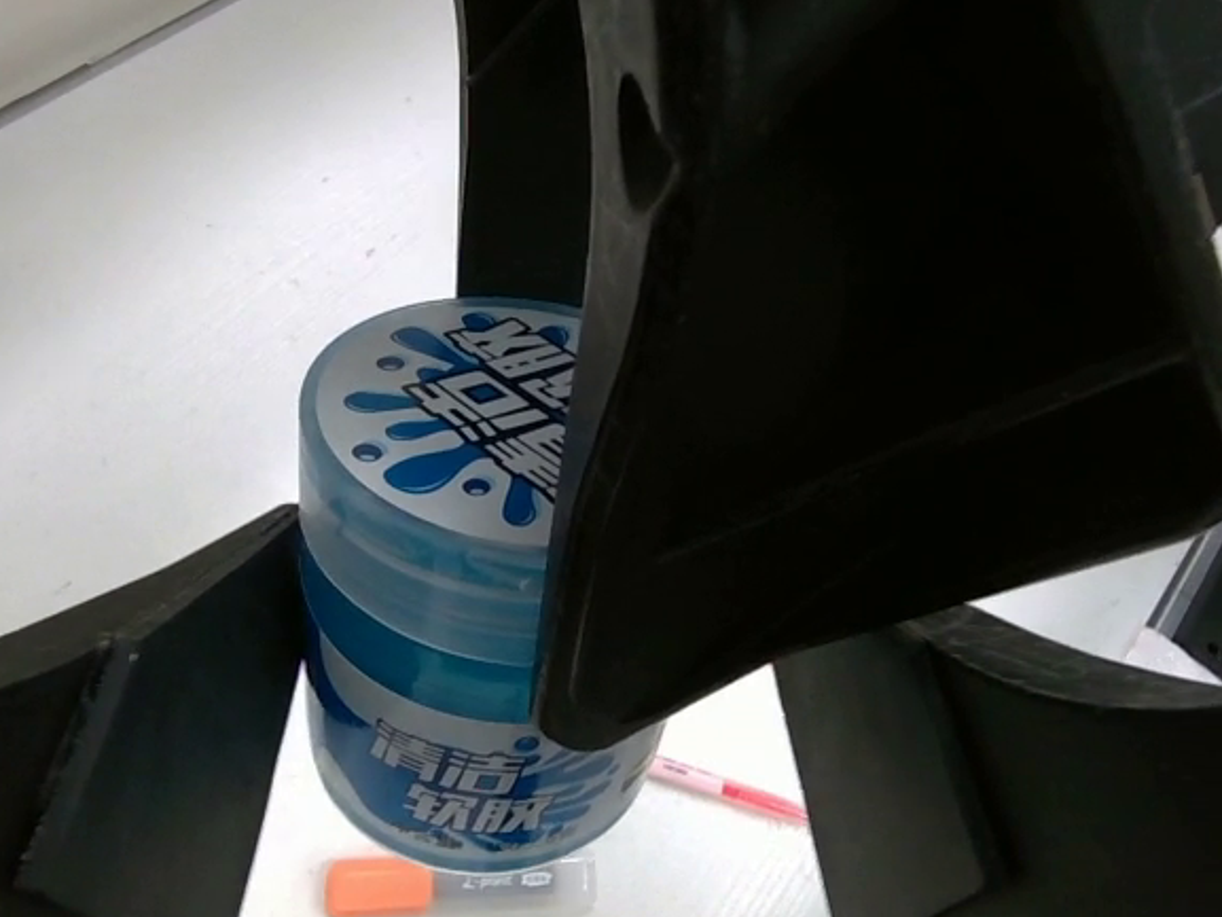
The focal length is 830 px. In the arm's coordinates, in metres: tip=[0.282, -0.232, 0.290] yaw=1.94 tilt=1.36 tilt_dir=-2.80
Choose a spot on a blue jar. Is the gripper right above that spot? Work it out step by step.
Blue jar: pixel (437, 403)
Spot straight below the gripper: (535, 521)
Error right in the picture: about -0.015 m
Error up in the picture: about -0.001 m
Picture right, in the arm's axes = (cos(yaw), sin(yaw)) = (cos(1.94), sin(1.94)) = (-0.361, 0.933)
Picture up, in the arm's axes = (-sin(yaw), cos(yaw)) = (-0.933, -0.361)
Move = error right * picture right + error up * picture up = -0.015 * (-0.361, 0.933) + (-0.001) * (-0.933, -0.361) = (0.006, -0.014) m
New position = tip + move = (0.282, -0.232) + (0.006, -0.014) = (0.288, -0.246) m
Distance to move = sqrt(0.006^2 + (-0.014)^2) = 0.015 m
Lined up (within 0.02 m)? 0.015 < 0.02, so yes
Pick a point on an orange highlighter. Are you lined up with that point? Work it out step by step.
Orange highlighter: pixel (365, 886)
Spot straight below the gripper: (535, 521)
Error right in the picture: about -0.055 m
Error up in the picture: about -0.068 m
Picture right, in the arm's axes = (cos(yaw), sin(yaw)) = (cos(1.94), sin(1.94)) = (-0.361, 0.933)
Picture up, in the arm's axes = (-sin(yaw), cos(yaw)) = (-0.933, -0.361)
Move = error right * picture right + error up * picture up = -0.055 * (-0.361, 0.933) + (-0.068) * (-0.933, -0.361) = (0.083, -0.027) m
New position = tip + move = (0.282, -0.232) + (0.083, -0.027) = (0.365, -0.259) m
Distance to move = sqrt(0.083^2 + (-0.027)^2) = 0.087 m
Lined up (within 0.02 m)? 0.087 >= 0.02, so no
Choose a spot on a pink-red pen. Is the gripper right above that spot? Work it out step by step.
Pink-red pen: pixel (714, 780)
Spot straight below the gripper: (535, 521)
Error right in the picture: about 0.103 m
Error up in the picture: about -0.025 m
Picture right, in the arm's axes = (cos(yaw), sin(yaw)) = (cos(1.94), sin(1.94)) = (-0.361, 0.933)
Picture up, in the arm's axes = (-sin(yaw), cos(yaw)) = (-0.933, -0.361)
Move = error right * picture right + error up * picture up = 0.103 * (-0.361, 0.933) + (-0.025) * (-0.933, -0.361) = (-0.014, 0.105) m
New position = tip + move = (0.282, -0.232) + (-0.014, 0.105) = (0.268, -0.127) m
Distance to move = sqrt((-0.014)^2 + 0.105^2) = 0.106 m
Lined up (within 0.02 m)? 0.106 >= 0.02, so no
